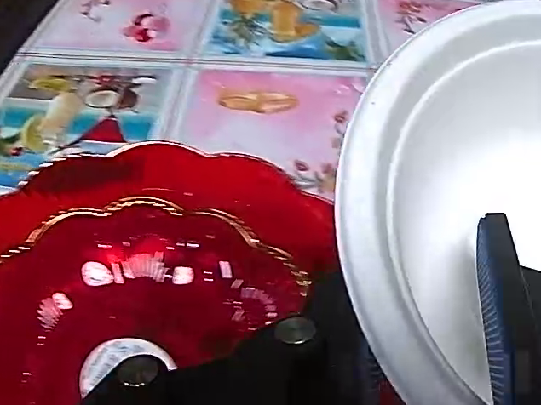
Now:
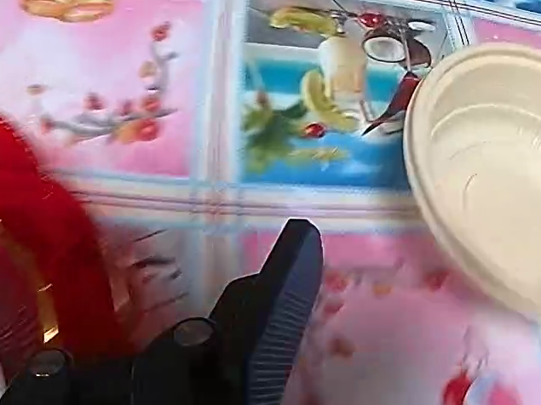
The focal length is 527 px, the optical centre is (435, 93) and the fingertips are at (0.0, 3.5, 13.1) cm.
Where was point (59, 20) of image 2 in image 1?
[254, 112]
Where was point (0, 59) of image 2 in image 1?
[210, 140]
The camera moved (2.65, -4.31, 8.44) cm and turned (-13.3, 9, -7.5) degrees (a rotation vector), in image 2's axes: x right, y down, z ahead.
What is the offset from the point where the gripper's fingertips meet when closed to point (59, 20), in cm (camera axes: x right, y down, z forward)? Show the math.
Same point in image 1: (254, 112)
Lens distortion: too large to triangulate
Estimated depth ≈ 21.5 cm
Right of the camera ≈ -19.1 cm
Down from the camera ≈ -3.7 cm
From the fingertips = (right, down, depth) − fingertips = (-19.1, -3.7, 21.5) − (0.0, 3.5, 13.1) = (-19.1, -7.2, 8.4) cm
Between the fingers? no
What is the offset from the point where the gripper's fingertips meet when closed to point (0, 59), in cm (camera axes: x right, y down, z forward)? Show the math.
Same point in image 1: (210, 140)
Lens distortion: too large to triangulate
Estimated depth ≈ 18.6 cm
Right of the camera ≈ -20.7 cm
Down from the camera ≈ -1.6 cm
From the fingertips = (right, down, depth) − fingertips = (-20.7, -1.6, 18.6) − (0.0, 3.5, 13.1) = (-20.7, -5.1, 5.5) cm
Between the fingers? no
